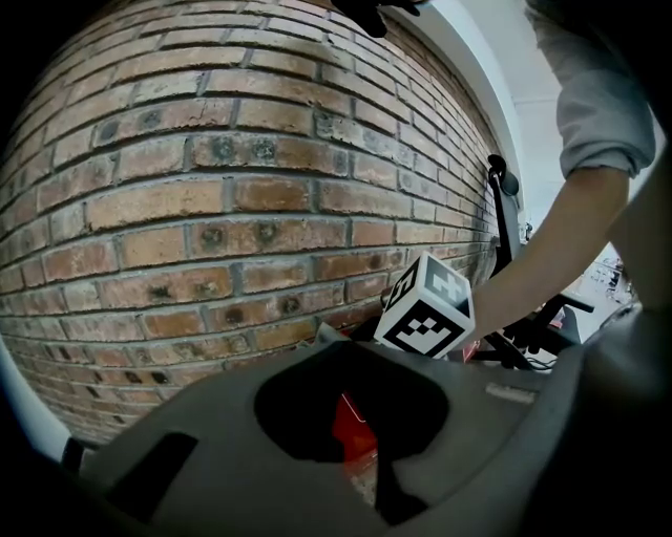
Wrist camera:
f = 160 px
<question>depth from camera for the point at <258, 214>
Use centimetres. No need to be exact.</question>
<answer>It's roughly 20 centimetres from the lens.</answer>
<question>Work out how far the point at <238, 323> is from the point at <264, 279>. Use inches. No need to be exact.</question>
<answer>Around 3 inches, point to point.</answer>
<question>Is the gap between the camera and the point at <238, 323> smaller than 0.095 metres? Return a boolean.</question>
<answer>false</answer>
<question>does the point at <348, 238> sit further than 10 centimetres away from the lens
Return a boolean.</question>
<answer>true</answer>
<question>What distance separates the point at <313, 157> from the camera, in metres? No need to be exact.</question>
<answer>The depth is 0.21 metres.</answer>
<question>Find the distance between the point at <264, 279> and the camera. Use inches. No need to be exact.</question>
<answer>Maybe 9 inches.</answer>
